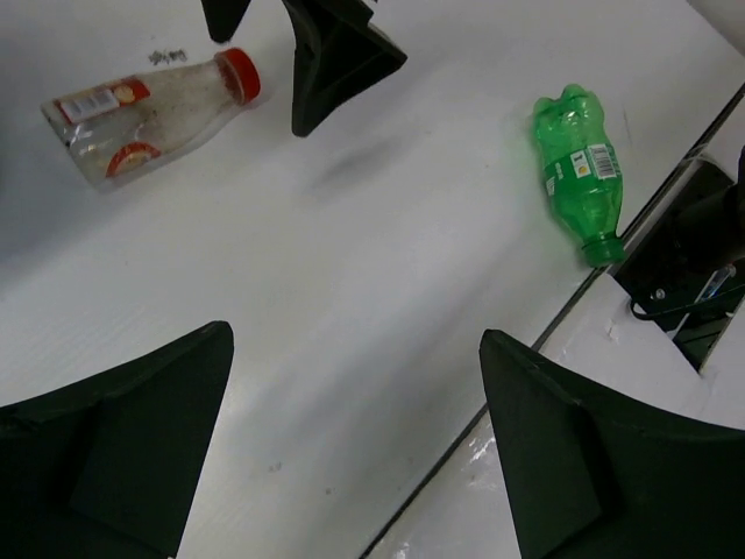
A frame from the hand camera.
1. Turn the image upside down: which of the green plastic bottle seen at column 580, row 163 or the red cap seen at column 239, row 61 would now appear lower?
the red cap
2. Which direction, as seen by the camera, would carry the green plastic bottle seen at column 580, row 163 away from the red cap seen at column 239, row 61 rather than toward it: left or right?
right
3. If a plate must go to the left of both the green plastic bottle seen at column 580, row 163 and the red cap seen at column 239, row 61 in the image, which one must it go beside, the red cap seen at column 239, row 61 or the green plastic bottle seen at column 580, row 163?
the red cap
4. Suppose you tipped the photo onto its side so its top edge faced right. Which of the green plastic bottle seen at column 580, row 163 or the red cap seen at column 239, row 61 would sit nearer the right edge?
the red cap
